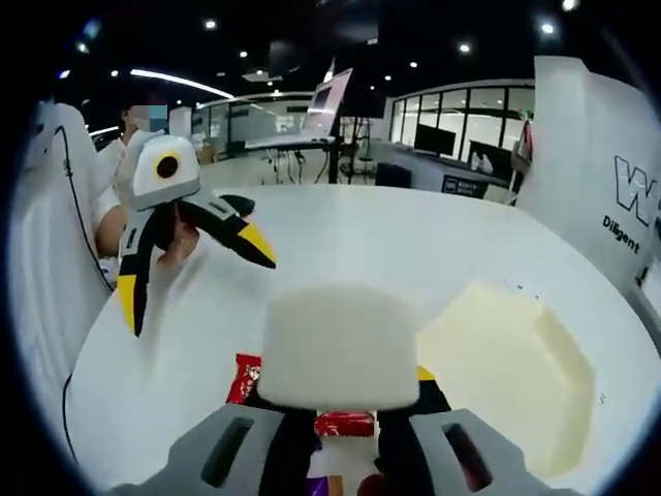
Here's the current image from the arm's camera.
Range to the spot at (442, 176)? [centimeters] The depth is 188.9cm.
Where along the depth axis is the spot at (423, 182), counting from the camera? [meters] Estimated at 2.228m.
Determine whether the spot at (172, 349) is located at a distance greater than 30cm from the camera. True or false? false
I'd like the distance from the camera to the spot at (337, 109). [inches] The depth is 21.5in.
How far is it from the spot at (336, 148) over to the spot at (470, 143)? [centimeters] 366.4cm
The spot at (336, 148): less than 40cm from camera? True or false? false
